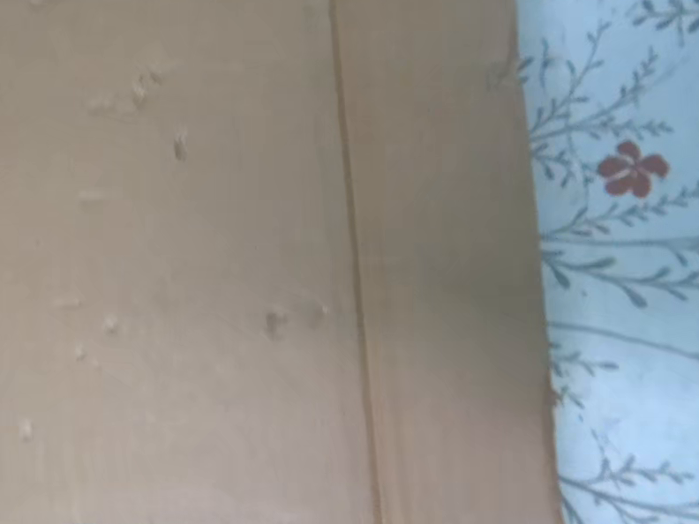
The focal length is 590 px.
Depth of the sheet at (131, 217) from the viewer?
Answer: 0.193 m.
Give me the depth of the point at (196, 306).
Answer: 0.189 m.
Estimate the camera's range to the point at (289, 156).
Answer: 0.189 m.
How much distance lies between the sheet at (131, 217) and the point at (167, 198), point to point?
Answer: 0.014 m.
